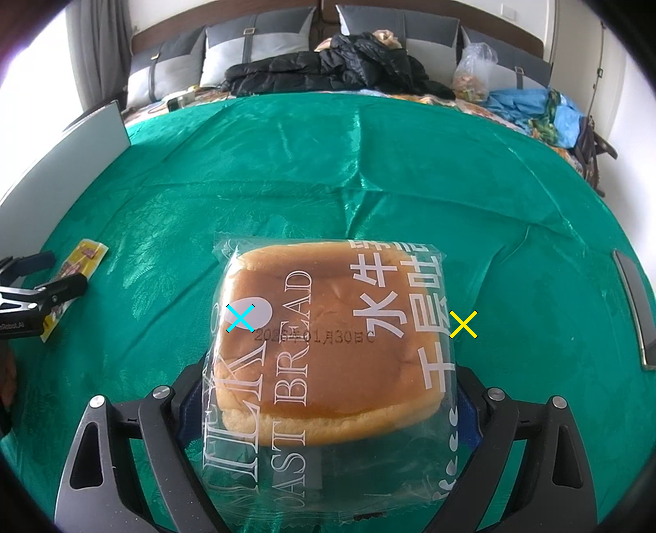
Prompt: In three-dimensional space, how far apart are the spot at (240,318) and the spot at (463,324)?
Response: 11.3 centimetres

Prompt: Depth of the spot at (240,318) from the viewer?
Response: 7.6 centimetres

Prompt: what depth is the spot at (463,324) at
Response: 12.1 centimetres

